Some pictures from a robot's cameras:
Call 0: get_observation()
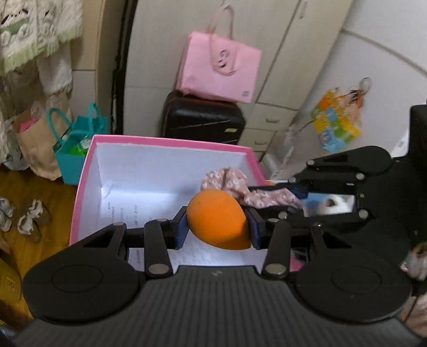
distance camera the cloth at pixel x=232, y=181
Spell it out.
One hundred sixty-three millimetres
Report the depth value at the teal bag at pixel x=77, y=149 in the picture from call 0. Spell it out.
Seven hundred nineteen millimetres
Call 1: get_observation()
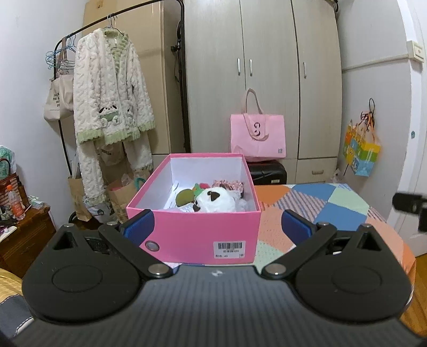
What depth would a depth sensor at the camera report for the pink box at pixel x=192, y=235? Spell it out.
Two hundred eighty-two millimetres
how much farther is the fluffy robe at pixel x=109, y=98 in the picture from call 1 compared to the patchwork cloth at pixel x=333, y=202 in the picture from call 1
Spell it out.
Three hundred ninety-three millimetres
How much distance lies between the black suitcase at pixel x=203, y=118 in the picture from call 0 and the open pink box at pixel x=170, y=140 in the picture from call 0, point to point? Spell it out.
Five hundred seventy-three millimetres
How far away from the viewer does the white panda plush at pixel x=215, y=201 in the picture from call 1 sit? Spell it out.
Three hundred fifty-four millimetres
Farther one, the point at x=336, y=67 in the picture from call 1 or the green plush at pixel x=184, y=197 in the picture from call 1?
The point at x=336, y=67 in the picture from call 1
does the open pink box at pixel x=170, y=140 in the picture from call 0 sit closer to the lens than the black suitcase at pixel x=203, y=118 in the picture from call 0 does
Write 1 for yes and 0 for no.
1
